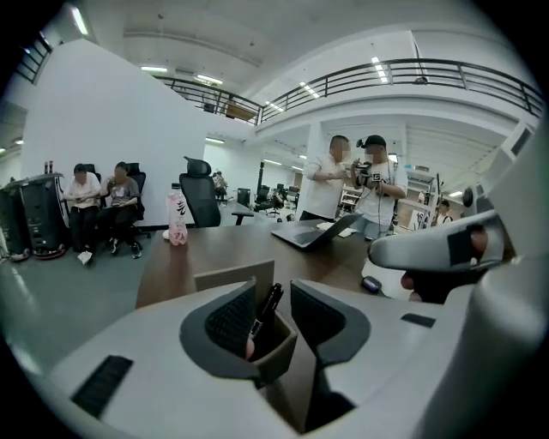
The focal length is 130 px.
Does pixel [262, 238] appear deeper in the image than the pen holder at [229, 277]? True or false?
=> True.
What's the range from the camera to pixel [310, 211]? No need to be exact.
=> 5 feet.
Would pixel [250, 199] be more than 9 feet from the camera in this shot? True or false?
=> True.
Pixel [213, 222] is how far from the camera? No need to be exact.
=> 4 feet.
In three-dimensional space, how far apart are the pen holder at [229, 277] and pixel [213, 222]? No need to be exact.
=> 4 feet.
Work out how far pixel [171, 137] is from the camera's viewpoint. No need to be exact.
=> 5 feet.
